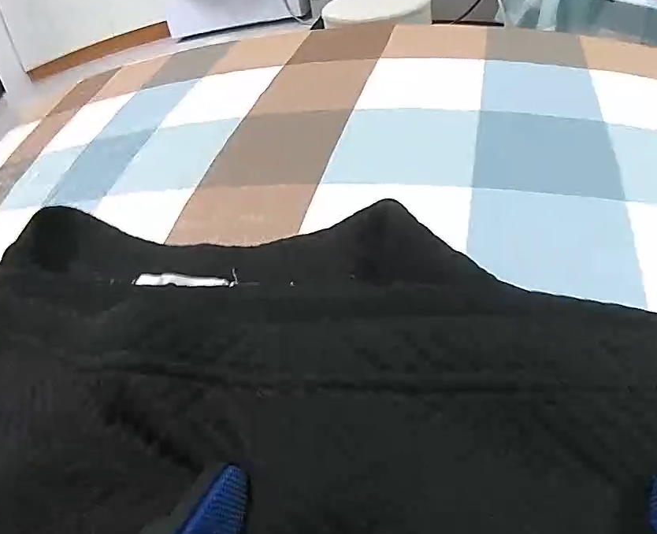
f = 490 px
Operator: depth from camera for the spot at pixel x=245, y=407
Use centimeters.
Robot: Close to 13.3cm.
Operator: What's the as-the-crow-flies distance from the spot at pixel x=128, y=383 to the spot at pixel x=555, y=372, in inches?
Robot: Best guess: 5.2in.
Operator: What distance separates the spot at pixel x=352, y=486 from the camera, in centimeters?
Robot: Around 11.1cm.
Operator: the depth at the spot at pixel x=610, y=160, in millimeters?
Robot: Close to 195mm.
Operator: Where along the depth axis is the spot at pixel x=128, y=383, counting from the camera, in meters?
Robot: I'd estimate 0.145m.
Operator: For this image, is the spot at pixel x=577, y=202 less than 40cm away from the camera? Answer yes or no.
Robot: Yes.
